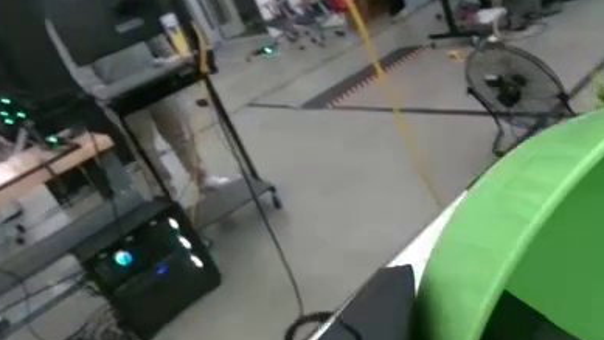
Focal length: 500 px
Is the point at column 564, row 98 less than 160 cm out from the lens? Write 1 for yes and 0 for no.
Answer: 0
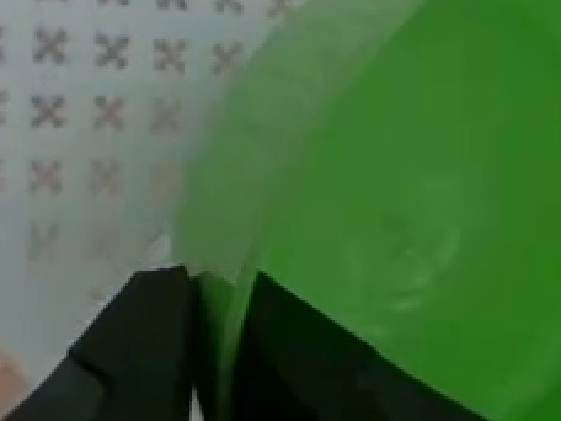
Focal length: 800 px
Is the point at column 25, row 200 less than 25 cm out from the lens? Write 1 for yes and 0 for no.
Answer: 1
